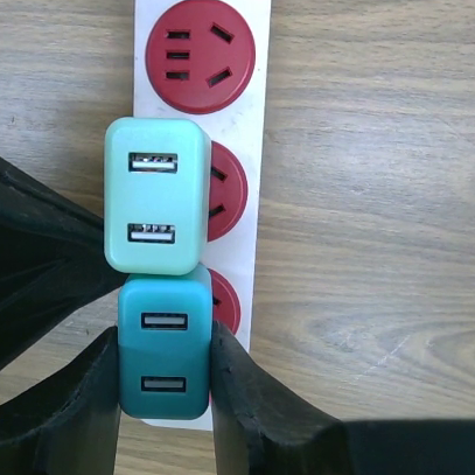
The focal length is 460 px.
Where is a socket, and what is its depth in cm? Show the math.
Pixel: (200, 53)
Edges: (145, 56), (255, 56)
Span in the image = 255 - 145 = 110 px
True span ≈ 3.4 cm
Distance = focal length · true span / span in the image = 460 · 3.4 / 110 = 14.2 cm
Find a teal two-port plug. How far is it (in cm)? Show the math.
Pixel: (159, 158)
Edges: (156, 273), (158, 119)
Span in the image = √((158 - 156)² + (273 - 119)²) = 154 px
True span ≈ 3.7 cm
Distance = focal length · true span / span in the image = 460 · 3.7 / 154 = 11.1 cm
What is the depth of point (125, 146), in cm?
11.0
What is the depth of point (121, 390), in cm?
12.2
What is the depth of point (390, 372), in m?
0.192
